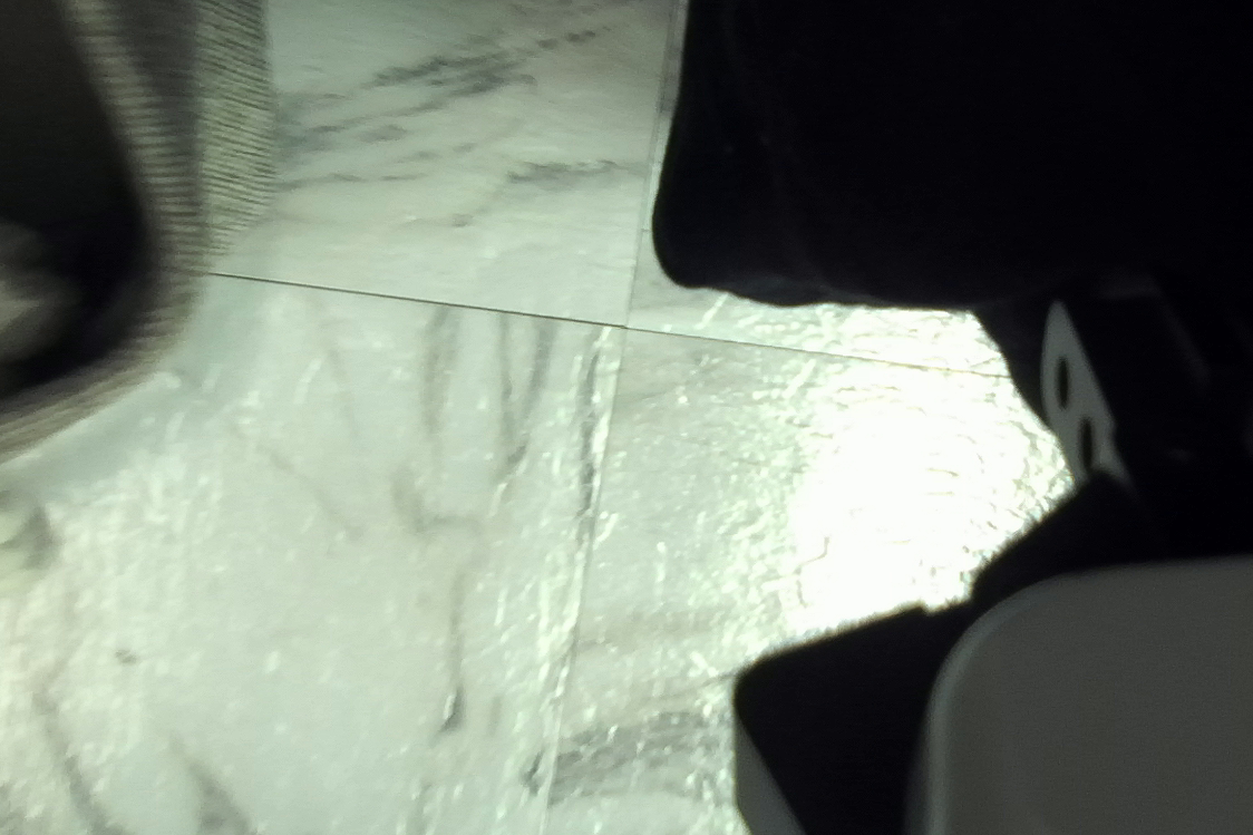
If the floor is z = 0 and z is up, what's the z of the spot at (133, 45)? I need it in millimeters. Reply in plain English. It's 115 mm up.
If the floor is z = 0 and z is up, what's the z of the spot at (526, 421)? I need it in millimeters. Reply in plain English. Its height is 0 mm.
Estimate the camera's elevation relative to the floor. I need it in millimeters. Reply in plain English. The camera is at 308 mm.
